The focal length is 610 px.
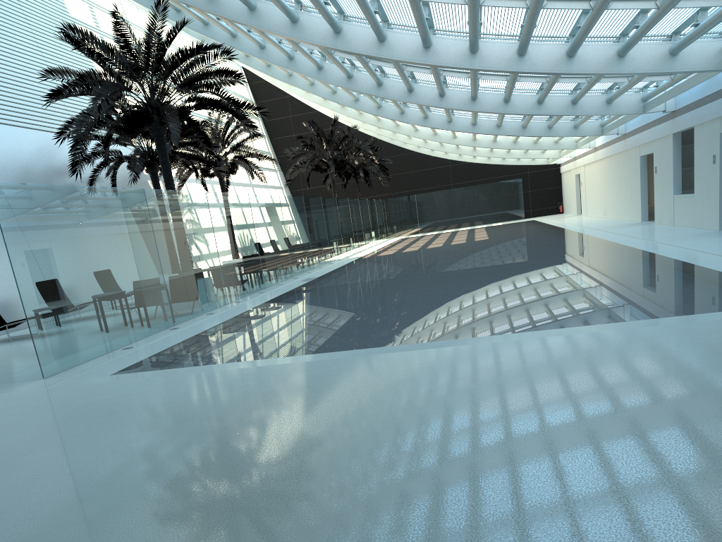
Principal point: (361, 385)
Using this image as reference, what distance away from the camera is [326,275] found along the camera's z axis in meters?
19.8

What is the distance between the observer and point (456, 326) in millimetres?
8231

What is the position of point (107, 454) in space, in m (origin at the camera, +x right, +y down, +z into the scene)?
(-2.01, 0.55, 4.87)

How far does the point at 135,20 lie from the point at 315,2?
74.5ft

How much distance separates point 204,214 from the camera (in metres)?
14.1

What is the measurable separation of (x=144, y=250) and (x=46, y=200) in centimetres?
257

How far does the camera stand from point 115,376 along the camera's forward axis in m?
8.21

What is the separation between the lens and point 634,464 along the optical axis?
3.37 metres

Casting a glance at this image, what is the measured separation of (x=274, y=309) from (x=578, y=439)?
988 centimetres

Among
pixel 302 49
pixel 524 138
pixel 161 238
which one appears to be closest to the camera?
pixel 161 238

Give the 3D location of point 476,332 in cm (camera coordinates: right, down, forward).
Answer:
(144, -67, 768)

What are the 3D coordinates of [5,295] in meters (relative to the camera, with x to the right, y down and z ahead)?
(-9.34, -2.36, 16.14)

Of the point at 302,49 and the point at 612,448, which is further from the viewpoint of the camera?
the point at 302,49

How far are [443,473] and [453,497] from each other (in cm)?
32

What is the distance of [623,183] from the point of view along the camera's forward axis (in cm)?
2442

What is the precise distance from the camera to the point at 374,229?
37.1 m

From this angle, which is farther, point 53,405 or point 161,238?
point 161,238

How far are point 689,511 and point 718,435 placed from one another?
0.98 metres

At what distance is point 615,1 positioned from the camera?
9395 millimetres

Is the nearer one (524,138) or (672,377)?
(672,377)

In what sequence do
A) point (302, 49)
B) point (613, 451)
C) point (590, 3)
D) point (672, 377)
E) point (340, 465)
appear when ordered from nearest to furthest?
point (613, 451)
point (340, 465)
point (672, 377)
point (590, 3)
point (302, 49)

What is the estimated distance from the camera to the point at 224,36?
19.0 metres

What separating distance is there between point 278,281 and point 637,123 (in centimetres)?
1380
